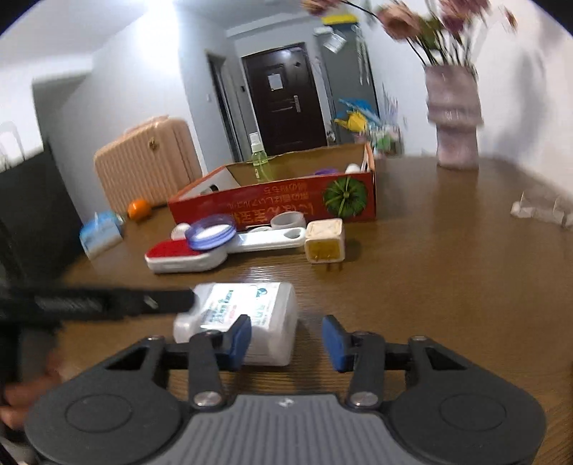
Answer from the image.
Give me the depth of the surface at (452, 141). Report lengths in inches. 18 inches
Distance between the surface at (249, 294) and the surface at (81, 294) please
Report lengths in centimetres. 11 centimetres
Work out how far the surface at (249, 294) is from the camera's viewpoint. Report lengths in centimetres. 18 centimetres
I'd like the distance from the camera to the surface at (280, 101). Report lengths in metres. 4.23 metres
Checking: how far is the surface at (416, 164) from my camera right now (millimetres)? 547 millimetres
